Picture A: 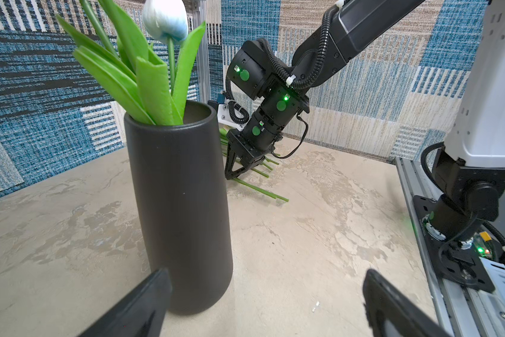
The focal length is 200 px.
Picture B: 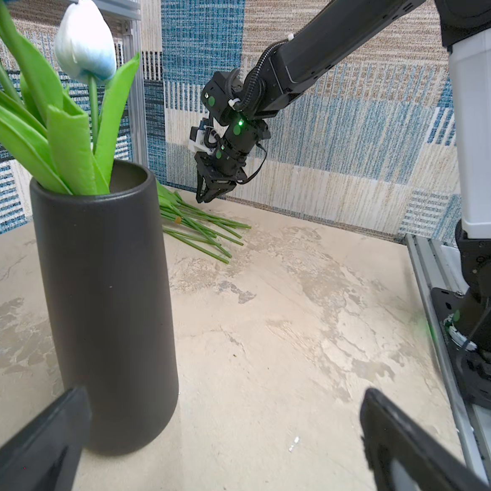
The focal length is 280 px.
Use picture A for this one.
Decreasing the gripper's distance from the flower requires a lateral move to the left.
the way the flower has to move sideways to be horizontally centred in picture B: right.
